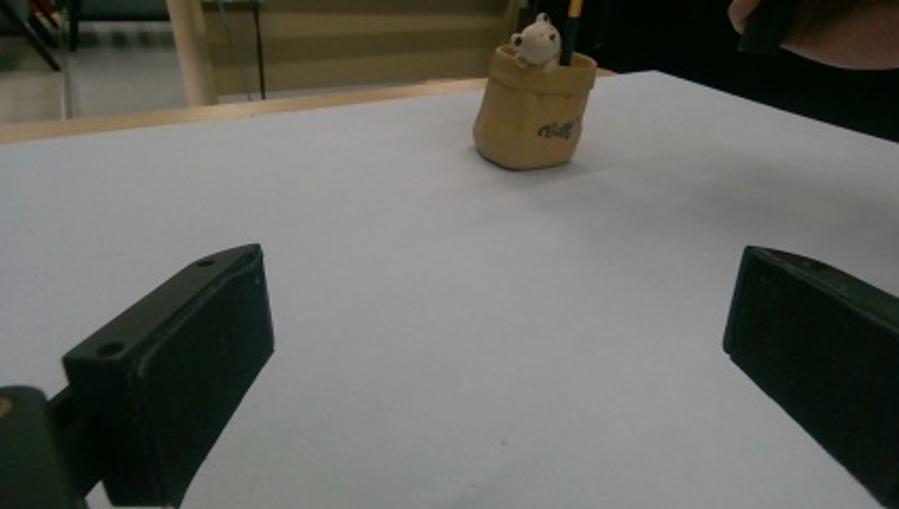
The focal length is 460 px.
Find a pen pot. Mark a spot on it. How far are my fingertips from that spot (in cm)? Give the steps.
Where the fingertips would meet: at (490, 262), depth ≈ 11.2 cm
Pen pot: at (529, 124), depth ≈ 32.9 cm
Forward = object depth - fingertip depth = 32.9 - 11.2 = 21.7 cm
Right of the fingertips ≈ 4.7 cm
Down from the fingertips ≈ -9.5 cm
Distance = √(forward² + right² + down²) = √(21.7² + 4.7² + (-9.5)²) = 24.2 cm
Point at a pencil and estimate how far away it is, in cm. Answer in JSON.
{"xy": [569, 37], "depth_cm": 30.3}
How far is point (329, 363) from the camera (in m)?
0.18
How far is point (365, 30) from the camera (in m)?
1.61
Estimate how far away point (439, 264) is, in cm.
24.6
